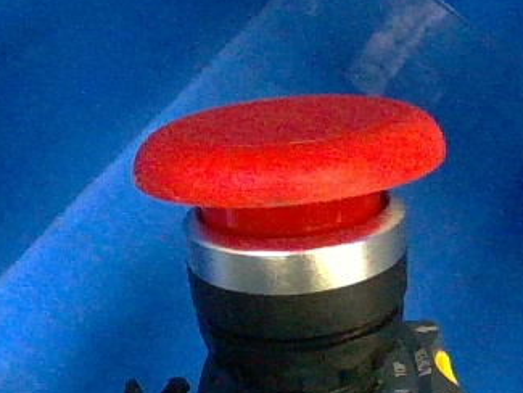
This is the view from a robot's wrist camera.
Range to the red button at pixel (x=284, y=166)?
It's roughly 7 cm from the lens.
